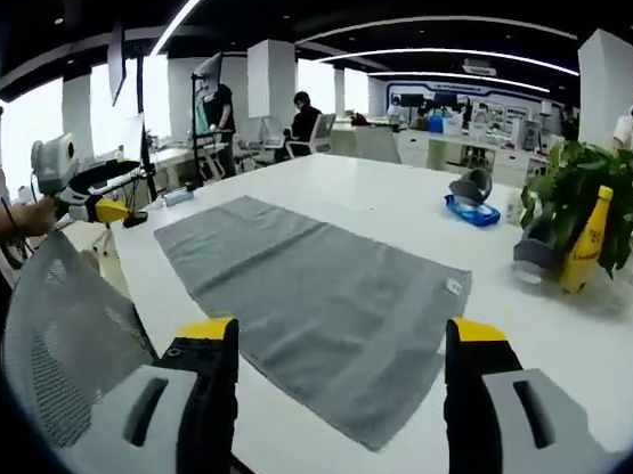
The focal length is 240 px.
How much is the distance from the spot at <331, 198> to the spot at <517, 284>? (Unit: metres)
Approximately 0.559 metres
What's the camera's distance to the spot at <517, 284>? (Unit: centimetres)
Approximately 32.4 centimetres
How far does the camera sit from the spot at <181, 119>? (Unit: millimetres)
Approximately 3814 millimetres
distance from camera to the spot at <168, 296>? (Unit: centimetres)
Approximately 36.1 centimetres
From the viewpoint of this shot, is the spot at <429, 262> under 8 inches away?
Nope
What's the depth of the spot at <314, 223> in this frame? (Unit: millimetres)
Approximately 586 millimetres
